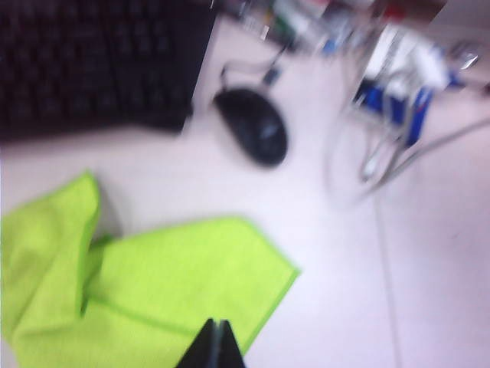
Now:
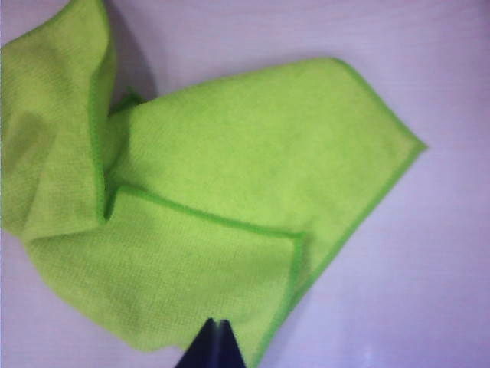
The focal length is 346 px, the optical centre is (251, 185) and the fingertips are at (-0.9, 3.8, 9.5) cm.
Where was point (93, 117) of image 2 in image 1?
[80, 251]
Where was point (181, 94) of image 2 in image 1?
[141, 236]
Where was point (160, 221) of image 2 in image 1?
[115, 323]
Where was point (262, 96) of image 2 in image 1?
[194, 239]
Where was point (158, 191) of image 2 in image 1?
[116, 301]
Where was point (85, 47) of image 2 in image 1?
[79, 209]
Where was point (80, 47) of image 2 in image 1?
[75, 209]
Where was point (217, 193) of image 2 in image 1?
[159, 304]
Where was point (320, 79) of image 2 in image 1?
[230, 228]
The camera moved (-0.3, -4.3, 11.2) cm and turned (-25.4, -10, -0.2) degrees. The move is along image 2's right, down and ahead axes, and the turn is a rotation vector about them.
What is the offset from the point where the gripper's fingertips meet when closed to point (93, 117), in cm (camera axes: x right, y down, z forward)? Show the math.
Match in image 1: (80, 251)
Lens distortion: small
Corrected for the turn = (80, 251) rotated by (25.4, 10, 0.2) degrees = (149, 95)
Disparity in x = 149 − 93 = 56 px
Pixels from centre = 149 − 251 = -102 px
Depth = (focal length × move right − pixels from centre × move ahead) ÷ disparity = (346 × (-0.3) − (-102) × 11.2) ÷ 56 = (-103.8 − (-1142.4)) ÷ 56 = 1038.6 ÷ 56 = 18.5 cm
Right of the camera = (x − centre x) × depth ÷ focal length = (93 − 251) × 18.5 ÷ 346 = -8.4 cm
Down from the camera = (y − centre y) × depth ÷ focal length = (117 − 185) × 18.5 ÷ 346 = -3.6 cm
From the fingertips = (right, down, depth) − fingertips = (-8.4, -3.6, 18.5) − (-0.9, 3.8, 9.5) = (-7.5, -7.4, 9.0) cm
Is that point where the fingertips would close? no
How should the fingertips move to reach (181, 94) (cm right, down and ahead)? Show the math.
Match in image 1: (141, 236)
Lens distortion: small
Corrected for the turn = (141, 236) rotated by (25.4, 10, 0.2) degrees = (203, 79)
Disparity in x = 203 − 181 = 22 px
Pixels from centre = 203 − 251 = -48 px
Depth = (focal length × move right − pixels from centre × move ahead) ÷ disparity = (346 × (-0.3) − (-48) × 11.2) ÷ 22 = (-103.8 − (-537.6)) ÷ 22 = 433.8 ÷ 22 = 19.7 cm
Right of the camera = (x − centre x) × depth ÷ focal length = (181 − 251) × 19.7 ÷ 346 = -4.0 cm
Down from the camera = (y − centre y) × depth ÷ focal length = (94 − 185) × 19.7 ÷ 346 = -5.2 cm
From the fingertips = (right, down, depth) − fingertips = (-4.0, -5.2, 19.7) − (-0.9, 3.8, 9.5) = (-3.1, -9.0, 10.2) cm
Is that point where the fingertips would close? no
